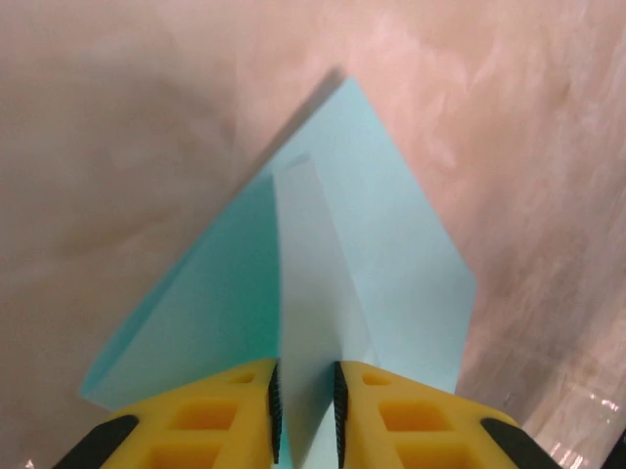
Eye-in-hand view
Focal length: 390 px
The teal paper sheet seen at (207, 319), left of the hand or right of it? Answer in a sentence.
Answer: Relative to the end effector, the teal paper sheet seen at (207, 319) falls on the left.
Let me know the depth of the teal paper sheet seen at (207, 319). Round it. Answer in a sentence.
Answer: From the look of it, the teal paper sheet seen at (207, 319) is 9 cm from the camera.
